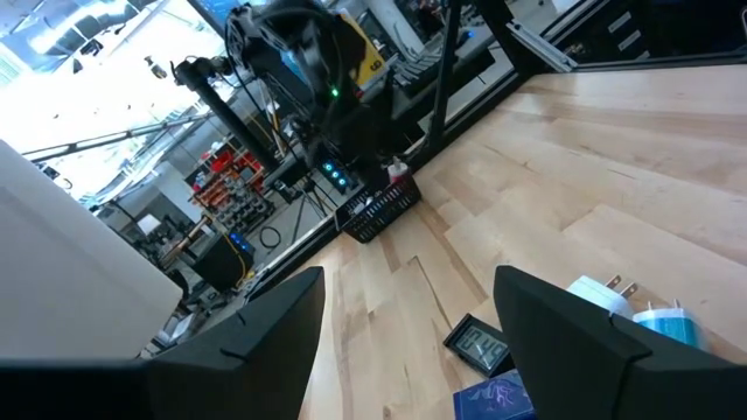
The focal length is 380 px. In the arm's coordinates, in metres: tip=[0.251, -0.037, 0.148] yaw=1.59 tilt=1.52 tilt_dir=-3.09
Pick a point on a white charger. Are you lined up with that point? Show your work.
White charger: at (585, 287)
Where the gripper would land if it went straight down: below the picture
Error right in the picture ≈ 0.046 m
Error up in the picture ≈ 0.112 m
Picture right, in the arm's axes = (cos(yaw), sin(yaw)) = (cos(1.59), sin(1.59)) = (-0.019, 1.000)
Picture up, in the arm's axes = (-sin(yaw), cos(yaw)) = (-1.000, -0.019)
Move = error right × picture right + error up × picture up = 0.046 × (-0.019, 1.000) + 0.112 × (-1.000, -0.019) = (-0.113, 0.044) m
Goal = tip + move = (0.251, -0.037) + (-0.113, 0.044) = (0.138, 0.007) m
Length of the move = √((-0.113)² + 0.044²) = 0.121 m
Lined up (within 0.02 m)? 0.121 ≥ 0.02, so no
